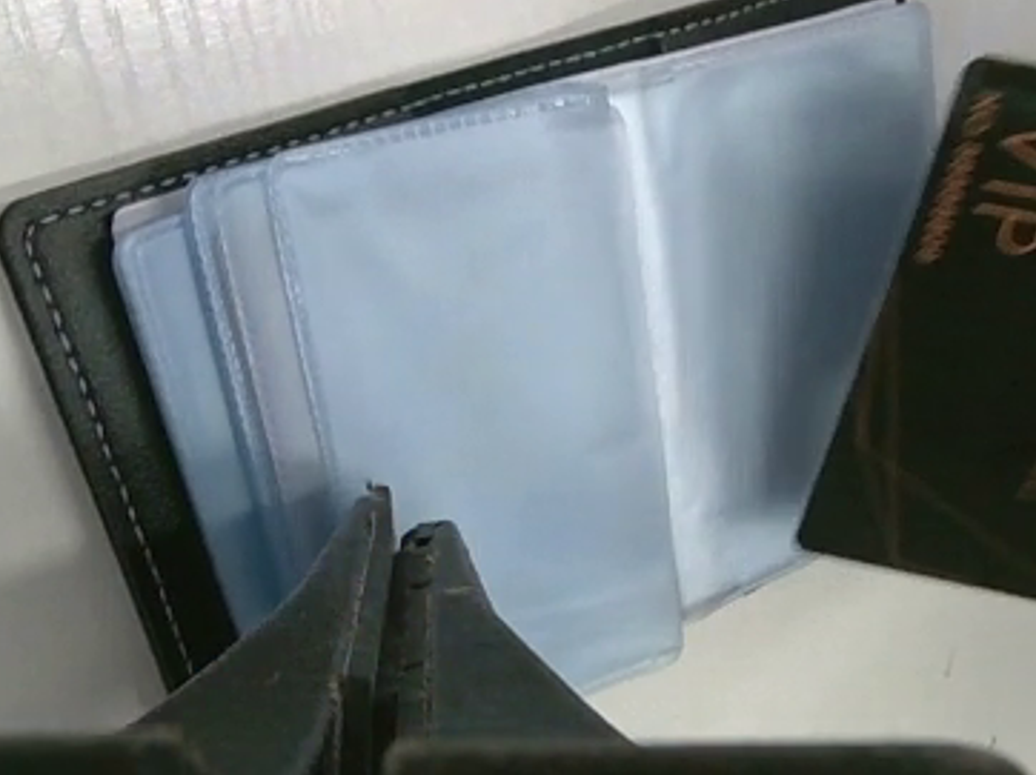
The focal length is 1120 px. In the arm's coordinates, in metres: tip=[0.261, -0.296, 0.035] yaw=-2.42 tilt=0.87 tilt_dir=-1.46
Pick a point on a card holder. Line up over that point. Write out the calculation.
Card holder: at (52, 241)
Where the gripper would land: (350, 513)
Gap right in the picture ≈ -0.040 m
Gap up in the picture ≈ 0.041 m
Picture right, in the arm's axes = (cos(yaw), sin(yaw)) = (cos(-2.42), sin(-2.42)) = (-0.751, -0.661)
Picture up, in the arm's axes = (-sin(yaw), cos(yaw)) = (0.661, -0.751)
Move = gap right × picture right + gap up × picture up = -0.040 × (-0.751, -0.661) + 0.041 × (0.661, -0.751) = (0.057, -0.004) m
New position = tip + move = (0.261, -0.296) + (0.057, -0.004) = (0.318, -0.300) m
Distance to move = √(0.057² + (-0.004)²) = 0.057 m
Already lined up (within 0.02 m)? 0.057 ≥ 0.02, so no
